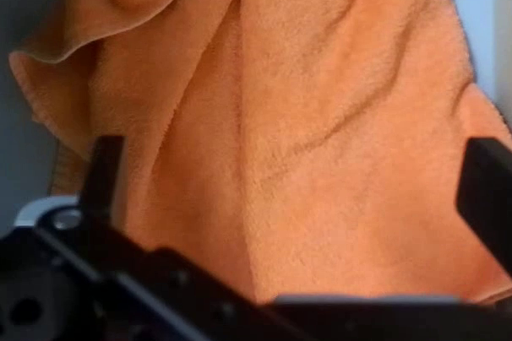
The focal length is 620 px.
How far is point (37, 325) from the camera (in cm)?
11.5
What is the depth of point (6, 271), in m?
0.110
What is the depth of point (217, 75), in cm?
34.2
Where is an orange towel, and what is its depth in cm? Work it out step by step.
Pixel: (329, 38)
Edge pixels: (29, 43), (465, 43)
Span in pixels = 465 - 29 = 436 px
Actual span: about 25.4 cm
Distance = focal length * actual span / span in pixels = 620 * 25.4 / 436 = 36.1 cm
